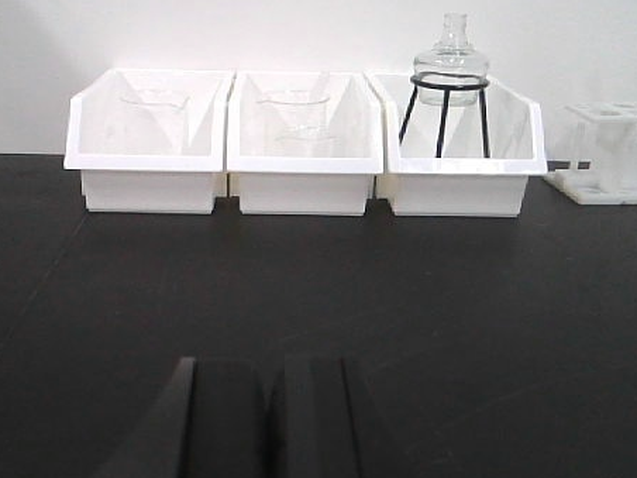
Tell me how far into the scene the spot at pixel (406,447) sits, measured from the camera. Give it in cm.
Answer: 39.0 centimetres.
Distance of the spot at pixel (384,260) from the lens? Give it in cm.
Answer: 61.7 centimetres.
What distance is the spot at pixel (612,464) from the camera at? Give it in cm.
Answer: 38.9 centimetres.
